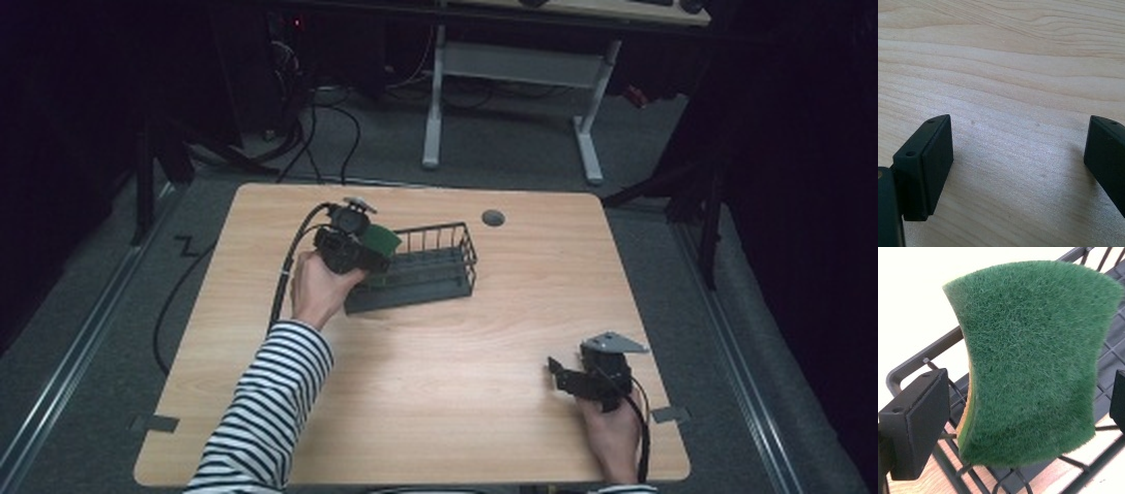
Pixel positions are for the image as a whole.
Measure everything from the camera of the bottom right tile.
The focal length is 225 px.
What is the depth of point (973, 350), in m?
0.09
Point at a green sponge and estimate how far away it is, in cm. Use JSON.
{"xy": [1033, 359], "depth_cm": 9.7}
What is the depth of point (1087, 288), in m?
0.09
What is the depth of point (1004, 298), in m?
0.09
